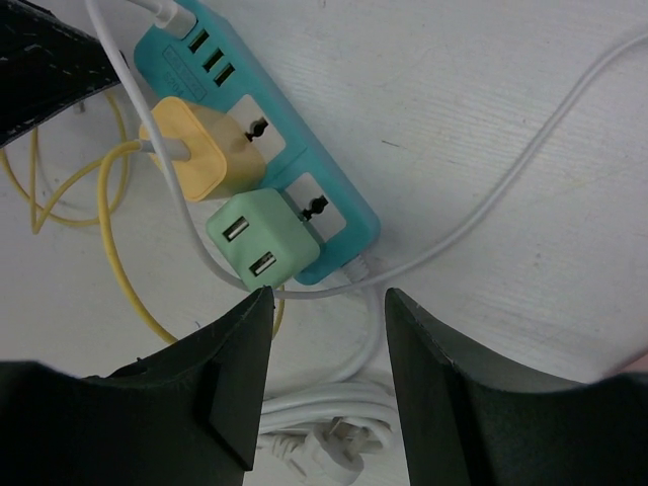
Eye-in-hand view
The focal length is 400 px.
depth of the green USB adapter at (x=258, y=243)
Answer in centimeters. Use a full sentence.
Relative to the camera, the green USB adapter at (x=258, y=243) sits at a depth of 16.0 centimeters.
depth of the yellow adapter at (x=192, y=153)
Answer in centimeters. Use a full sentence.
Relative to the camera, the yellow adapter at (x=192, y=153) sits at a depth of 16.3 centimeters.
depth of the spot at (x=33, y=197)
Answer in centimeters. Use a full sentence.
Relative to the camera, the spot at (x=33, y=197) sits at a depth of 27.8 centimeters.
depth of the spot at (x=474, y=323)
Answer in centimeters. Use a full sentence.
Relative to the camera, the spot at (x=474, y=323) sits at a depth of 21.7 centimeters.
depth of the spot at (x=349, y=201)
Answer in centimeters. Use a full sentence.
Relative to the camera, the spot at (x=349, y=201) sits at a depth of 19.4 centimeters.
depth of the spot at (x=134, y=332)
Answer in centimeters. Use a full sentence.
Relative to the camera, the spot at (x=134, y=332) sits at a depth of 27.8 centimeters.
